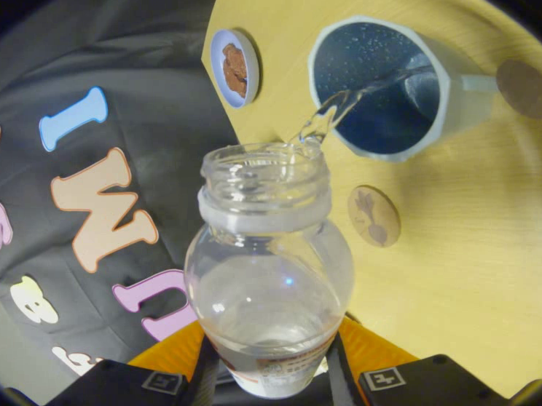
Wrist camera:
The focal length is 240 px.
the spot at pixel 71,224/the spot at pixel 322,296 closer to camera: spot at pixel 322,296
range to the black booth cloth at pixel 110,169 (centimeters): 61.3
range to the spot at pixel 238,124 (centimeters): 57.4
